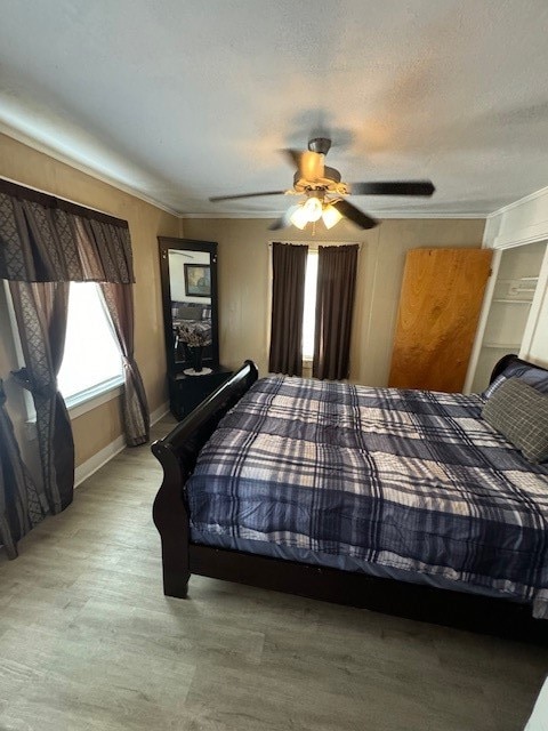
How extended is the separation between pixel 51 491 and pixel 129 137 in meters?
2.24

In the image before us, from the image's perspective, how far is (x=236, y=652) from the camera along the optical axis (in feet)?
4.31

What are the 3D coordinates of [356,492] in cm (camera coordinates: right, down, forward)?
(36, 55, 129)

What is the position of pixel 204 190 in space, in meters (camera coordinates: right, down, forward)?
(-0.61, -1.54, 2.61)

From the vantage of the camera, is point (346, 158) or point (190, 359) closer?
point (346, 158)

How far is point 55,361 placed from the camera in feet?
6.41

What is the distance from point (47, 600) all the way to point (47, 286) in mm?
1740

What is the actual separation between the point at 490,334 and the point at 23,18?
403 centimetres

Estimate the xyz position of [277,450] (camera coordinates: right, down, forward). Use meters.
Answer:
(0.02, 0.45, 1.58)

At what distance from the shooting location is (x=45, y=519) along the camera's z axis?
1.98 m

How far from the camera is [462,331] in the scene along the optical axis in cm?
319

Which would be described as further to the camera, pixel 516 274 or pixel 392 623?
pixel 516 274

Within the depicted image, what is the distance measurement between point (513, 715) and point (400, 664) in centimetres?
41

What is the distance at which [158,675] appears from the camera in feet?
4.03

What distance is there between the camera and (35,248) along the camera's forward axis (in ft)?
5.72

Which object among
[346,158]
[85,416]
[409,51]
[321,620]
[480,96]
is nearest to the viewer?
[409,51]

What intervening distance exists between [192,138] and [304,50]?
88cm

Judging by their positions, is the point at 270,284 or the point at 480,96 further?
the point at 270,284

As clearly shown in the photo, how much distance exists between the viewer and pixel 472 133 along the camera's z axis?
1513 mm

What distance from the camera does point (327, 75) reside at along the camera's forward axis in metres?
1.14

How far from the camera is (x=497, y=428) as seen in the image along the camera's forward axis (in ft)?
6.24

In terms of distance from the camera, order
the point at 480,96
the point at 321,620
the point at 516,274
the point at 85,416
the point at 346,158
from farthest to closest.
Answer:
the point at 516,274 → the point at 85,416 → the point at 346,158 → the point at 321,620 → the point at 480,96

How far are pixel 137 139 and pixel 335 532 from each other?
91.3 inches
